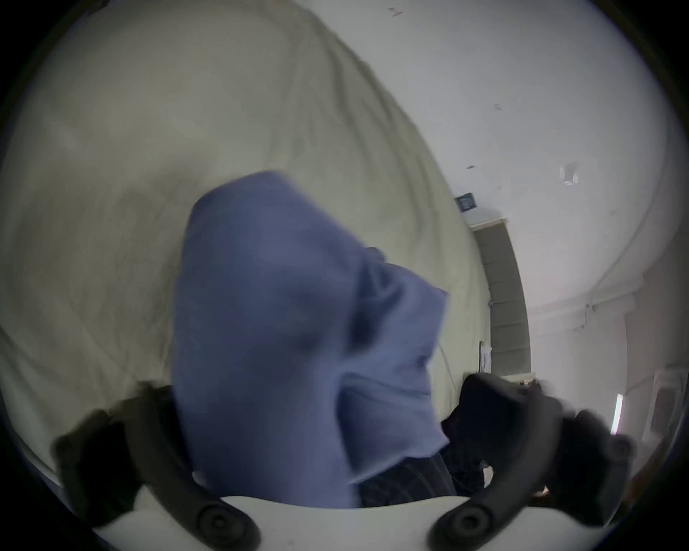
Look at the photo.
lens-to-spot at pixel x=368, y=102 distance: 413 mm.
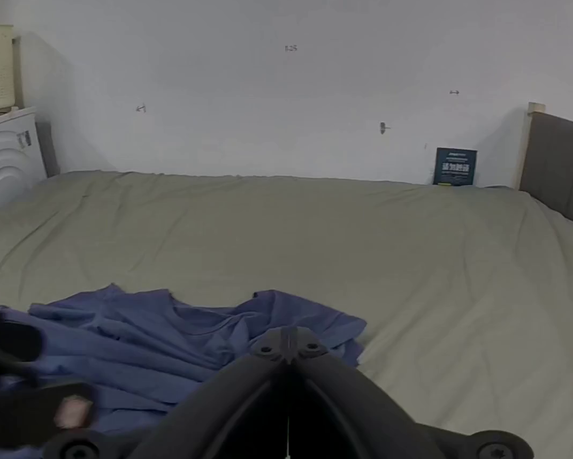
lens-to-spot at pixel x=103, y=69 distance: 1054 mm.
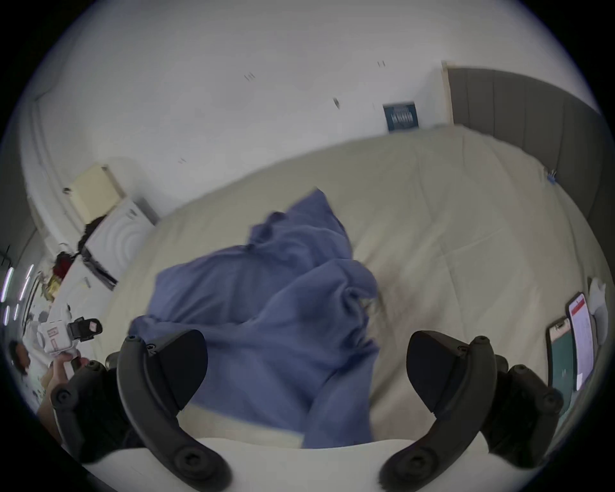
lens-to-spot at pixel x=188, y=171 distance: 952 mm.
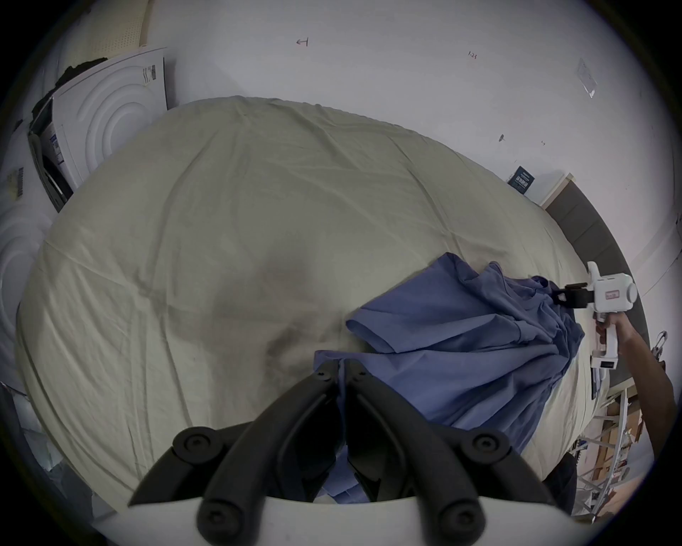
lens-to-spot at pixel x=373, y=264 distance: 228 mm.
